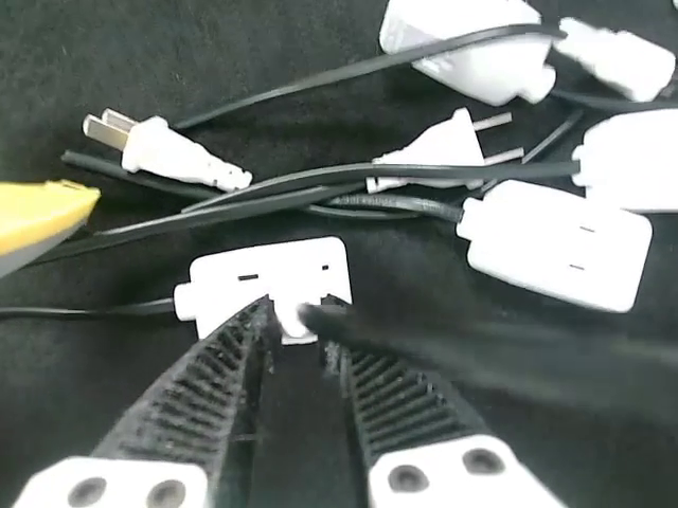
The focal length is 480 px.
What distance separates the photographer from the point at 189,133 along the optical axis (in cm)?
16.7

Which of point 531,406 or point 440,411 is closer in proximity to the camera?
point 440,411

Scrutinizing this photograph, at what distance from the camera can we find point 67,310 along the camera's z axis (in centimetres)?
16.5

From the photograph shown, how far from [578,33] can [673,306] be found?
0.316 ft

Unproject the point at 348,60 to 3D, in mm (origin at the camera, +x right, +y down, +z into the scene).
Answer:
(5, -65, 168)

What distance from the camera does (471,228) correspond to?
5.97 inches

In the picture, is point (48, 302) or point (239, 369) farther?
point (48, 302)

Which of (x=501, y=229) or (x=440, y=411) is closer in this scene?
(x=440, y=411)

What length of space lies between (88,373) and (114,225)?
0.051 meters

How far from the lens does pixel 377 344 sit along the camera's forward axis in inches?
4.26

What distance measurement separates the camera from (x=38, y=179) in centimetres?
16.7

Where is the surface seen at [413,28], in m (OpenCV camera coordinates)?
(0.024, -0.065, 0.144)

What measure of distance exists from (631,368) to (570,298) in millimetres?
40

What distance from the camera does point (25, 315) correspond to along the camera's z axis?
0.165 meters

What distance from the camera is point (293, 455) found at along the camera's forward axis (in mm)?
162

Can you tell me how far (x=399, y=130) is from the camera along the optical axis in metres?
0.167

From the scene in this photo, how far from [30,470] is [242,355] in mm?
112
